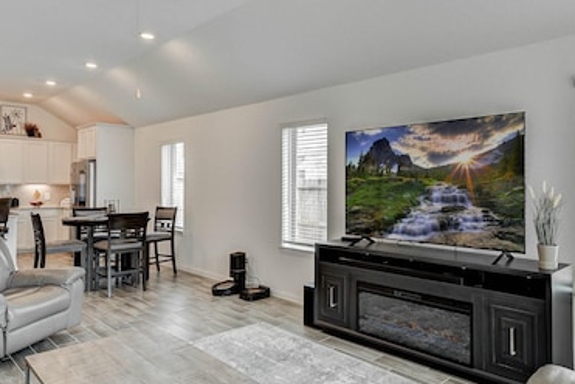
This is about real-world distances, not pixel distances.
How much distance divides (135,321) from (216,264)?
2001 millimetres

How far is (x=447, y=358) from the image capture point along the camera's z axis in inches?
130

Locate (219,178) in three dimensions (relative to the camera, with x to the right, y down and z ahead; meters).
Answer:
(-0.94, -0.21, 6.91)

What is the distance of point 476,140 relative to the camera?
3.44 m

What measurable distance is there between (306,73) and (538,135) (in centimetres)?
257

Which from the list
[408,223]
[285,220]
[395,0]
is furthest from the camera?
[285,220]

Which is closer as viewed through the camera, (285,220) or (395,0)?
(395,0)

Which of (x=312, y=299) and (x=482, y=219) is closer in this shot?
(x=482, y=219)

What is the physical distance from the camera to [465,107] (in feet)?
11.8

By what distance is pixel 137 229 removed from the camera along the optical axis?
6925mm

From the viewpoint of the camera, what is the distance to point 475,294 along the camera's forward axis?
3.09 meters

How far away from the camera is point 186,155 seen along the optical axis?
7.63m

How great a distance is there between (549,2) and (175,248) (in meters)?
6.76

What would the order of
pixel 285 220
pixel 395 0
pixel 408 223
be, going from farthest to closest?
pixel 285 220 → pixel 408 223 → pixel 395 0

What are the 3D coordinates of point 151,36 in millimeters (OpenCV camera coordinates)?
(-1464, -1750, 5263)

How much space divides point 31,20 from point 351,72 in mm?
3295

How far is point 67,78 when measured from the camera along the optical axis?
24.9 feet

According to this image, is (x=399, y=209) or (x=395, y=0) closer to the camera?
(x=395, y=0)

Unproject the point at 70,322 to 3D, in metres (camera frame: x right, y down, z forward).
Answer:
(-1.90, 1.17, 4.53)

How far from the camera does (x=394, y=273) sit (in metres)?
3.68

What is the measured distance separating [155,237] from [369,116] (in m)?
4.08

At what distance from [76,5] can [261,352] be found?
11.8 feet

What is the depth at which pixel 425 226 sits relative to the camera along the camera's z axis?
3867 mm
